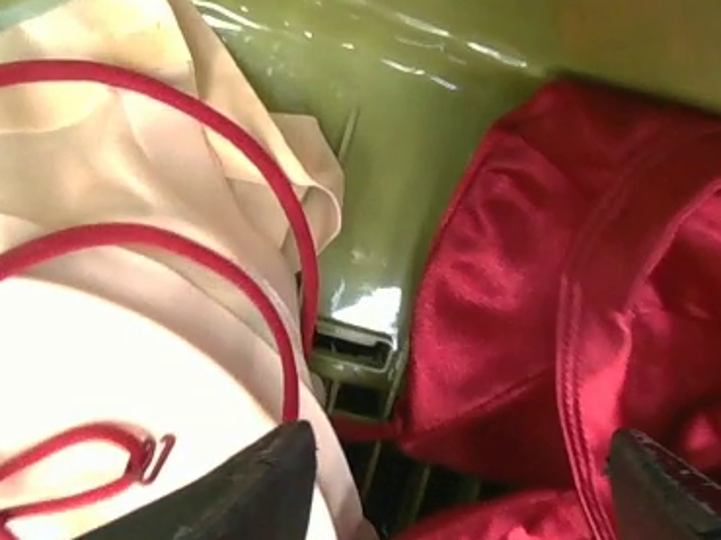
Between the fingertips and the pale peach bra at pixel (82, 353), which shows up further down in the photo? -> the fingertips
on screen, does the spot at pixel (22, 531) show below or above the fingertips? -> below
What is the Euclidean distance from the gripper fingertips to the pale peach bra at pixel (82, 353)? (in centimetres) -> 8.1
